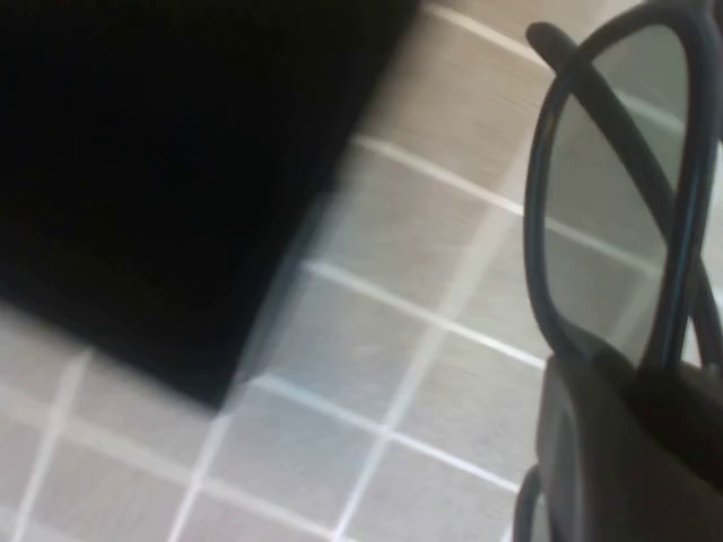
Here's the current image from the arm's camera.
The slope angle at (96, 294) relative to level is 9 deg.
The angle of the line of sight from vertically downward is 8 deg.
